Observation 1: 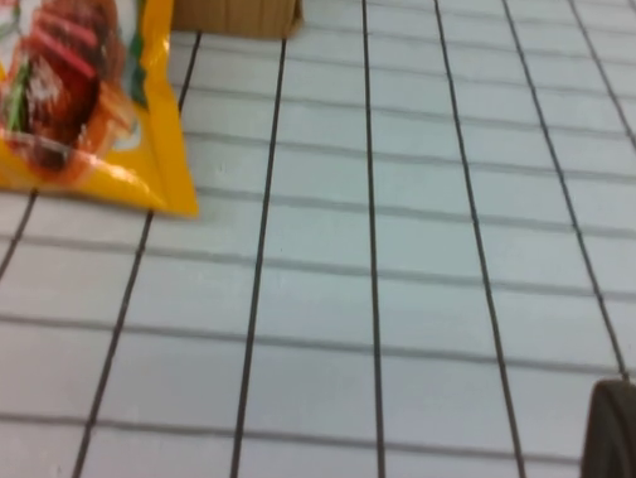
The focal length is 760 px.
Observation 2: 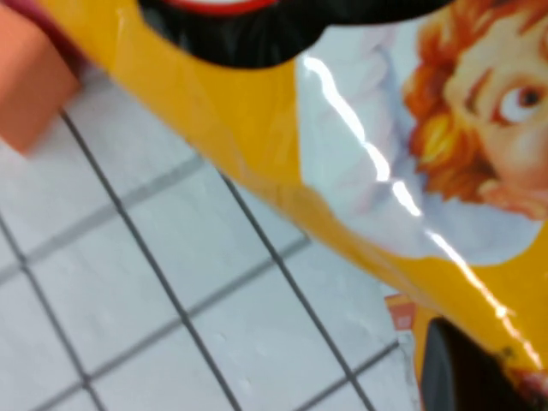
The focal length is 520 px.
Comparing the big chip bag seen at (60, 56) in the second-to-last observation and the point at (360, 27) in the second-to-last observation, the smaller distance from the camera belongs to the big chip bag seen at (60, 56) in the second-to-last observation.
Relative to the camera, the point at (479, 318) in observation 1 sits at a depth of 30 centimeters.
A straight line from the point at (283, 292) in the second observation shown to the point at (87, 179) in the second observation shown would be 9 centimeters long.
